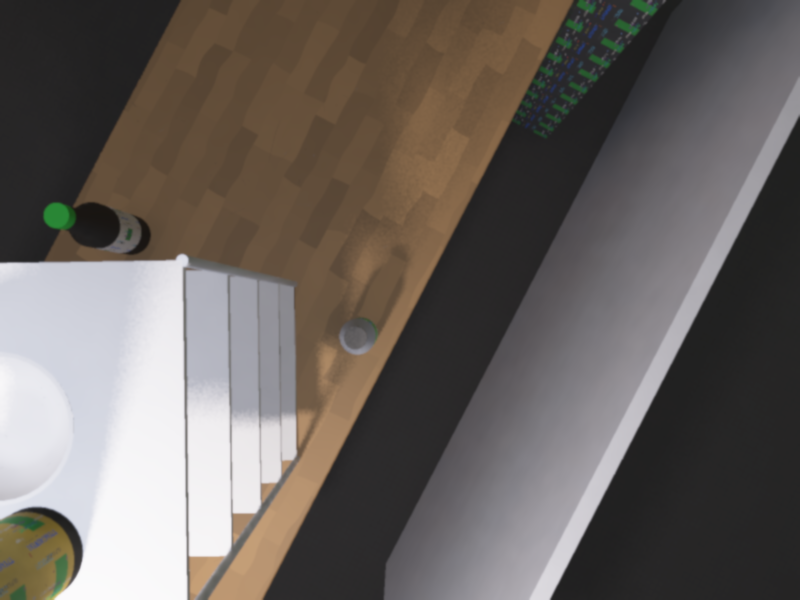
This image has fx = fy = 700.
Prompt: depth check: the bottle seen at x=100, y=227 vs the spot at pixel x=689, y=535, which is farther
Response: Looks like the spot at pixel x=689, y=535.

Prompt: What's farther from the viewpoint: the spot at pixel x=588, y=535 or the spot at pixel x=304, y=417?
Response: It would be the spot at pixel x=588, y=535.

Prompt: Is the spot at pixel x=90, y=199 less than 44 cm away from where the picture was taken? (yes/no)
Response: no

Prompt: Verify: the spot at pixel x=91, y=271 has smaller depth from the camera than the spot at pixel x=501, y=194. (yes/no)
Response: yes

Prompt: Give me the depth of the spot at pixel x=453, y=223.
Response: Depth: 106 cm.

